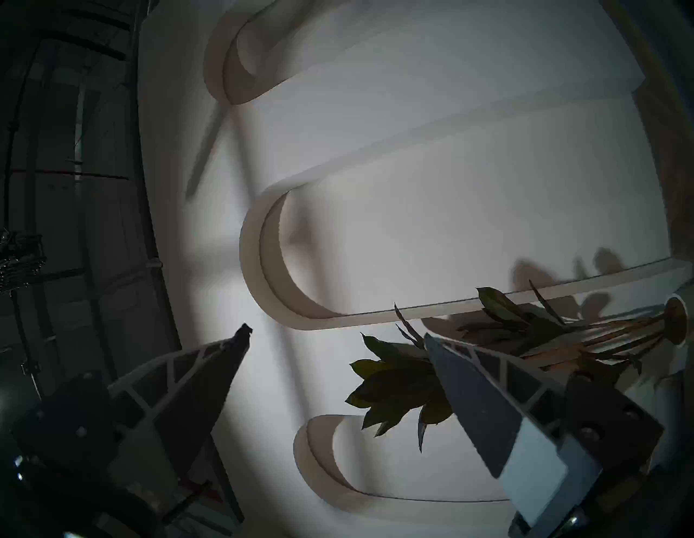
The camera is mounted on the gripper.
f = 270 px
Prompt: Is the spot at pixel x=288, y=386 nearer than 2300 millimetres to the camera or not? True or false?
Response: True.

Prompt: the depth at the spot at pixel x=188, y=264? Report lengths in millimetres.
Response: 1698 millimetres or so.

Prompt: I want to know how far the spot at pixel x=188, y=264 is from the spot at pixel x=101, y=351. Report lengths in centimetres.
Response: roughly 235.7 centimetres

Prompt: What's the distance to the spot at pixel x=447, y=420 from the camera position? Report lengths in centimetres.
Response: The depth is 133.7 centimetres.

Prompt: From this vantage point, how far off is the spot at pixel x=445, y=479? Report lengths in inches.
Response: I'd say 54.0 inches.

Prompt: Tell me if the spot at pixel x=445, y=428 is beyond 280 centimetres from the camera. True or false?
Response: False.

